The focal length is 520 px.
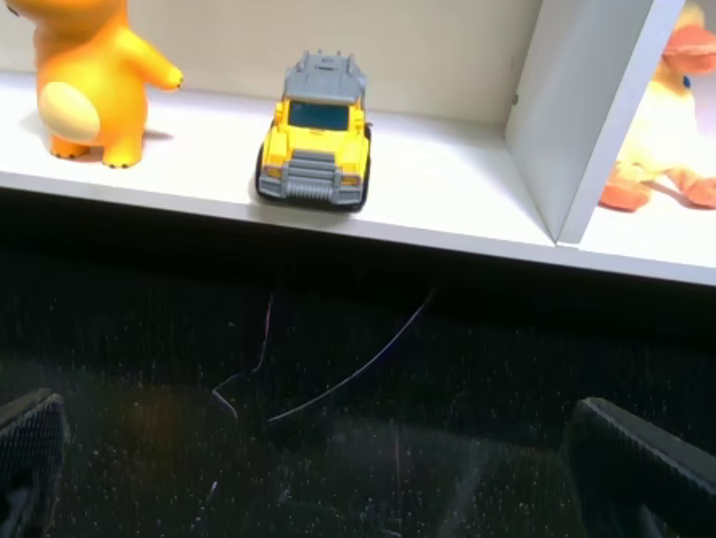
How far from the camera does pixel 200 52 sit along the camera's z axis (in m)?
0.43

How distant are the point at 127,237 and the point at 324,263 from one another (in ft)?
0.54

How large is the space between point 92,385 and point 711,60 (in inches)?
16.01

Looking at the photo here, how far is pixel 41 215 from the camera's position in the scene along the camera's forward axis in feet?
1.39

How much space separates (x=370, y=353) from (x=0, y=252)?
297 mm

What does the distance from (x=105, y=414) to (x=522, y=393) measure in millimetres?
247

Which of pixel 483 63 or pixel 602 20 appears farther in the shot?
pixel 483 63

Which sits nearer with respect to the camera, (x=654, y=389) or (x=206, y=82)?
(x=654, y=389)

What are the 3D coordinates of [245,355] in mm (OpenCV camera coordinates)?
(-72, 55, 327)

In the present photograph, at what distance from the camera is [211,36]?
0.43 meters

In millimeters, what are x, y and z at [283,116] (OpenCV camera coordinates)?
(-40, -82, 278)

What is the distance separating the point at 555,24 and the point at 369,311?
0.23 metres

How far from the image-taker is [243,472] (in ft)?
0.85

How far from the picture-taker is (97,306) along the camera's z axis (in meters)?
0.34

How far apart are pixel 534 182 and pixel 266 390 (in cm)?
21.6

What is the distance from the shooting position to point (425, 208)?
0.32 meters

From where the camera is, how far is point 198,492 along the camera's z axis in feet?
0.80

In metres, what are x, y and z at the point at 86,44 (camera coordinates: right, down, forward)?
(-0.154, -0.128, 0.277)

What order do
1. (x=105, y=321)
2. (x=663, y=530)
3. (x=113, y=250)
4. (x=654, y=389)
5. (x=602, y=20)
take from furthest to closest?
(x=113, y=250)
(x=654, y=389)
(x=105, y=321)
(x=602, y=20)
(x=663, y=530)

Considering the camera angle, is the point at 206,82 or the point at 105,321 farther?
the point at 206,82

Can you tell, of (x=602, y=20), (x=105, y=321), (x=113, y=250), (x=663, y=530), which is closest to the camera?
(x=663, y=530)

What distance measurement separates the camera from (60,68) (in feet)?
0.91

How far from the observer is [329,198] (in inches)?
10.98
